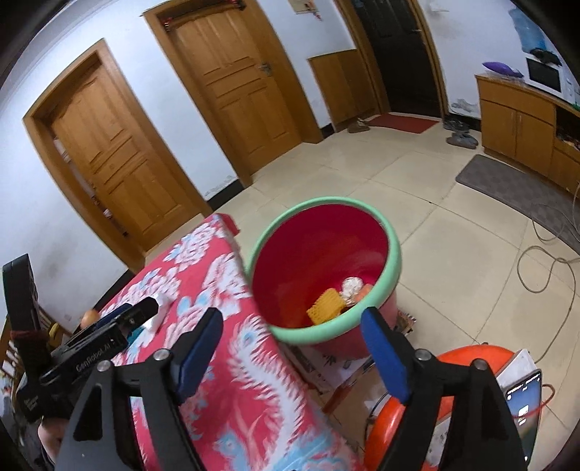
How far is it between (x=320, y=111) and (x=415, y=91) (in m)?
1.109

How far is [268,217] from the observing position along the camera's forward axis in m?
1.476

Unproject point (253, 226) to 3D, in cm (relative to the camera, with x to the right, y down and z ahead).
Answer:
(-25.3, -17.4, 147.9)

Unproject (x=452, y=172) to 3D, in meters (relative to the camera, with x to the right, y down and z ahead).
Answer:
(0.999, -0.493, 1.046)

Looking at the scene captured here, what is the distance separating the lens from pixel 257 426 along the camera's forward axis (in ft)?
0.539

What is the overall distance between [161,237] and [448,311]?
2.357 metres

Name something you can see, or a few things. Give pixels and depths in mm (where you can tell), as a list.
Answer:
- crumpled white wad [351,286]: 478 mm
- phone [522,402]
- orange stool [473,353]
- bin [326,268]: 484 mm

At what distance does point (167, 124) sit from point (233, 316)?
1.767m

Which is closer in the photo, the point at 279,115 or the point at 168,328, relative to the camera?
the point at 168,328

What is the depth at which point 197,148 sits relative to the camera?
1.577 meters

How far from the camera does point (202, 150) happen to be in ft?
5.263

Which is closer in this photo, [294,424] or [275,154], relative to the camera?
[294,424]

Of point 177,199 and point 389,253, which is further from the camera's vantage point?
point 177,199

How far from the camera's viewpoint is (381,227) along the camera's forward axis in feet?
0.964

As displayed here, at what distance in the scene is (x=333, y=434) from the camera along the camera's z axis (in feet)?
0.478

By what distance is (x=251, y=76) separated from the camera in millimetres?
1630

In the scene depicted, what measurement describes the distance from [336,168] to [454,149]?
0.965m

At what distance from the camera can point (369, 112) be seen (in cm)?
214.6
